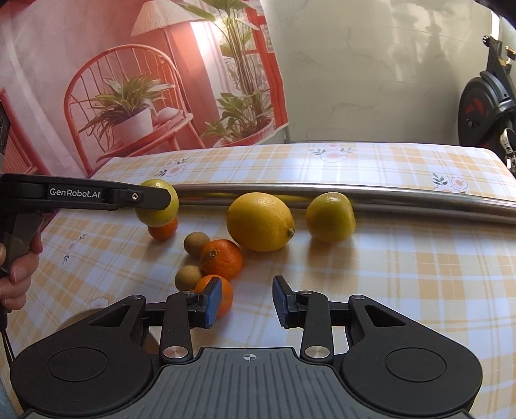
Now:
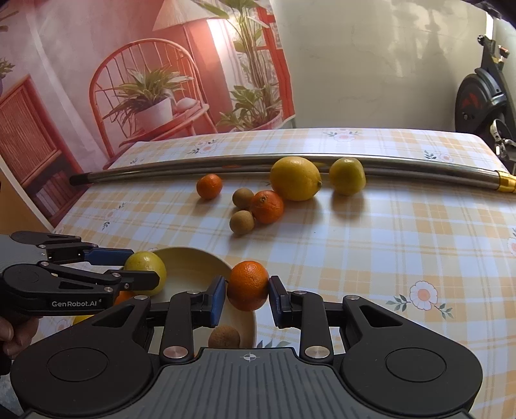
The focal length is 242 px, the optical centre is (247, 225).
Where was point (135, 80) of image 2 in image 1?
[112, 90]
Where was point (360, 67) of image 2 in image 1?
[357, 71]
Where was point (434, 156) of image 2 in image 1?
[445, 181]
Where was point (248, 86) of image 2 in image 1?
[236, 93]
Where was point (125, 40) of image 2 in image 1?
[101, 48]
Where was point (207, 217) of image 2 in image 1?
[158, 264]
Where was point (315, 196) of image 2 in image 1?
[287, 244]
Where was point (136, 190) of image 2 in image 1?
[98, 219]
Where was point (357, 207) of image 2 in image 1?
[341, 261]
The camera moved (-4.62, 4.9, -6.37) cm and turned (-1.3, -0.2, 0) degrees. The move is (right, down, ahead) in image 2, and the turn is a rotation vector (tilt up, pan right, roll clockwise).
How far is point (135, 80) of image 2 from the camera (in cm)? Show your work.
Same point in image 1: (112, 90)
Lens distortion: too large to triangulate
Estimated depth: about 62.6 cm
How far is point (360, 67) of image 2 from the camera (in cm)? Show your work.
Same point in image 1: (357, 71)
Lens distortion: too large to triangulate
Estimated depth: about 98.0 cm
